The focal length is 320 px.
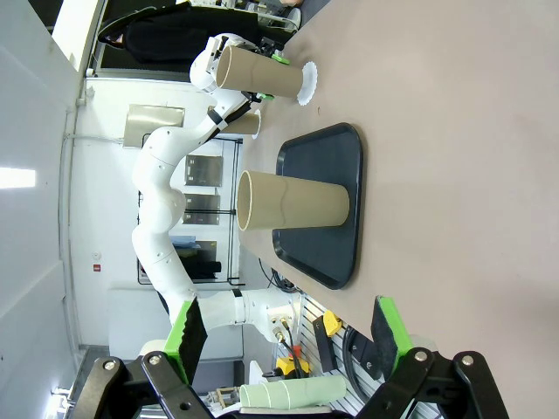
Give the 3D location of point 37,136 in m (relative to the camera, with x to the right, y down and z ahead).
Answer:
(-2.551, -0.841, 2.549)

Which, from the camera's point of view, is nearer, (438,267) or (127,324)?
(438,267)

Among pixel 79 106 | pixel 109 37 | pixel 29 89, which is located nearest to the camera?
pixel 109 37

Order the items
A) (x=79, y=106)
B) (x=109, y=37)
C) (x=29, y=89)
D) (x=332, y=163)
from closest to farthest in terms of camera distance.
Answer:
(x=332, y=163), (x=109, y=37), (x=29, y=89), (x=79, y=106)

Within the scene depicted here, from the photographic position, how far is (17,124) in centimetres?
206.9

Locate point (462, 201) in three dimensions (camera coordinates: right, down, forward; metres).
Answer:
(0.182, -0.016, 0.284)

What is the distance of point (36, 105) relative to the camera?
7.764ft

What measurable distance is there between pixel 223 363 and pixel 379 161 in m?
5.266

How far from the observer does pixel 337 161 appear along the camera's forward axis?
20.06 inches

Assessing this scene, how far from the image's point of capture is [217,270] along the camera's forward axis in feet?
13.207

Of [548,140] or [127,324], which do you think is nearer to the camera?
[548,140]

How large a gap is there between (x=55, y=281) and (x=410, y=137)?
4.210 meters

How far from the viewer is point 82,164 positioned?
12.071 feet

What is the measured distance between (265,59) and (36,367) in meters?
3.796

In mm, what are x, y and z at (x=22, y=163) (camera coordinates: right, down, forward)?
(-2492, -511, 2287)

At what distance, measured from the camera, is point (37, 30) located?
6.227ft

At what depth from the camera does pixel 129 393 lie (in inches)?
3.41

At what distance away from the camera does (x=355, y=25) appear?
1.499 ft

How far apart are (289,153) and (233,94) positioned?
227 millimetres

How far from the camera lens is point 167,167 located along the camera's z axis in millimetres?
732

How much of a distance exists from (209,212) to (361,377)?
368.1 centimetres
